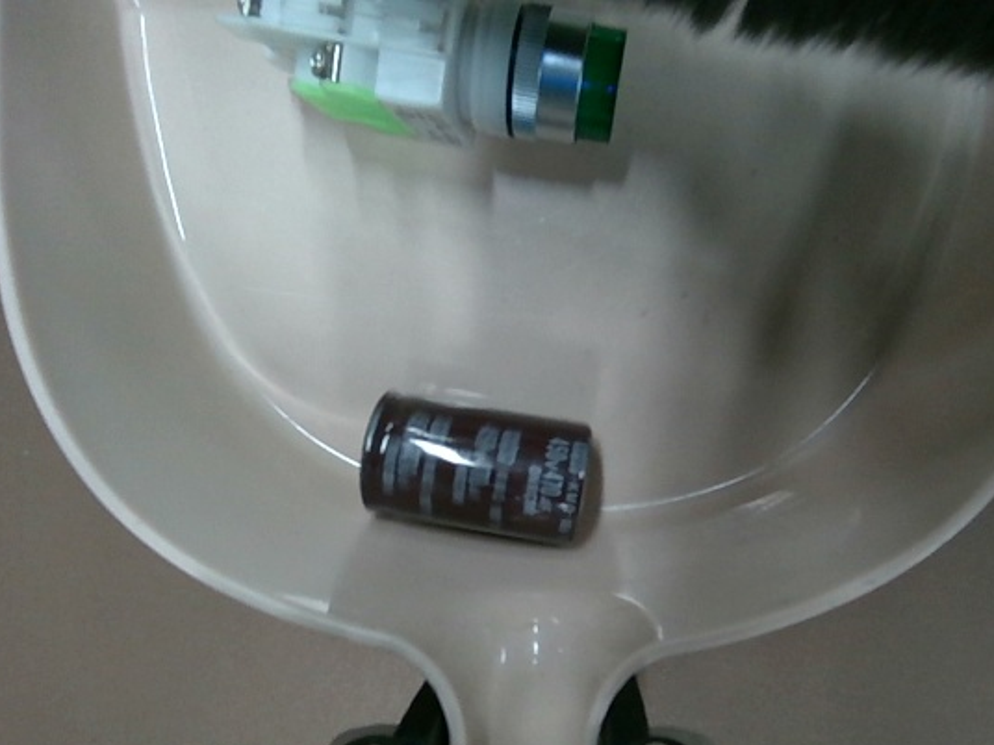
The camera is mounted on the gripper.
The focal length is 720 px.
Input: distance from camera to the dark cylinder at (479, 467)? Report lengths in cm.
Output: about 17.4 centimetres
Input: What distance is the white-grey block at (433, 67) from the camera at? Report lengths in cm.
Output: about 15.6 centimetres
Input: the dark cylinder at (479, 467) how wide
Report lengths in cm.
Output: about 3.0 centimetres
